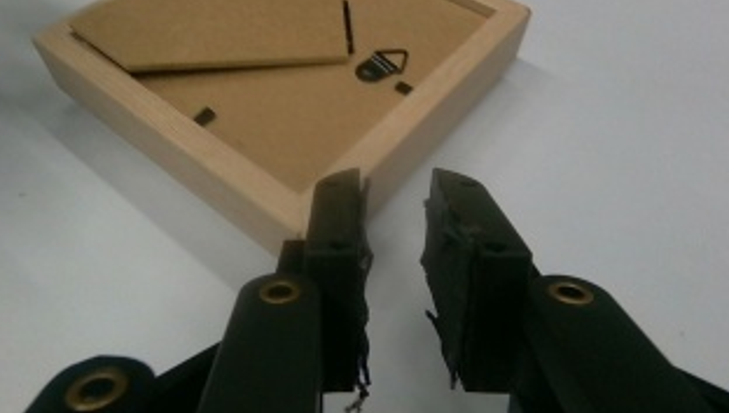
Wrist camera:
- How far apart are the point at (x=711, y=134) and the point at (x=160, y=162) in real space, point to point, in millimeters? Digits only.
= 195
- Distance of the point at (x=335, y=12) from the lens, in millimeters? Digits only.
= 172
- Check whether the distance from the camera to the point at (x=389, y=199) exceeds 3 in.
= Yep.
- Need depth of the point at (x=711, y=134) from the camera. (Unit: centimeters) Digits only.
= 19
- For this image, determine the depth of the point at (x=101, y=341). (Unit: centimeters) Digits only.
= 13
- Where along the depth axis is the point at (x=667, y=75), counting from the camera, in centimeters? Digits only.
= 21
